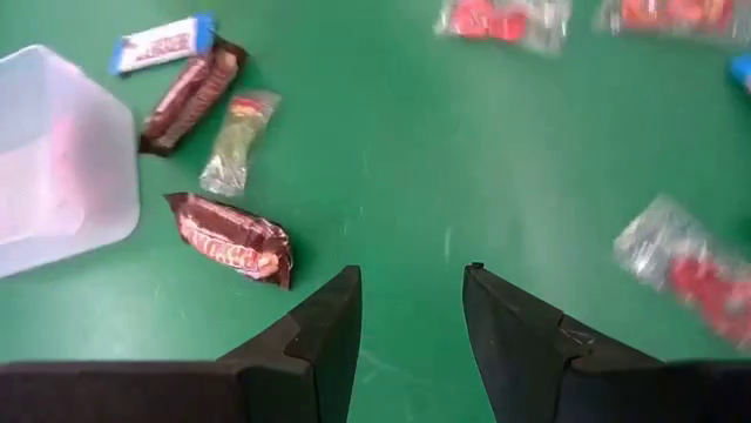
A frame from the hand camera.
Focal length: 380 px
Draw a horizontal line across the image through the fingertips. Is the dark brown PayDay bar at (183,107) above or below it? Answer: above
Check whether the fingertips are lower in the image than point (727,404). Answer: no
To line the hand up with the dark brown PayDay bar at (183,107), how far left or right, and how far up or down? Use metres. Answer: left by 0.141, up by 0.037
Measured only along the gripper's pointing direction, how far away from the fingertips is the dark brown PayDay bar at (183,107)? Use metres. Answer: 0.164
